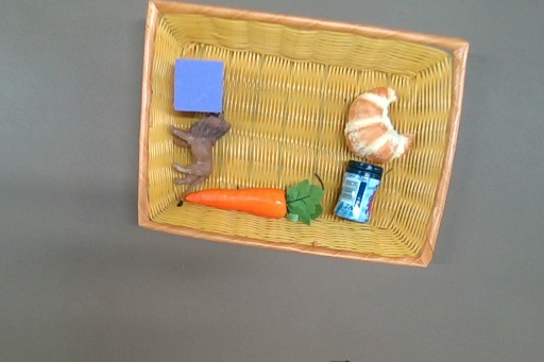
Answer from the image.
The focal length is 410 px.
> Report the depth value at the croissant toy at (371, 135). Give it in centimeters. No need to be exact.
around 53cm
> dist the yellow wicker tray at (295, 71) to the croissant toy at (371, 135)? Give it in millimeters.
around 136mm
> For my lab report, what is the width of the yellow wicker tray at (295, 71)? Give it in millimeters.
around 395mm
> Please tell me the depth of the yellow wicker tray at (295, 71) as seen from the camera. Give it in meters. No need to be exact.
around 0.56m
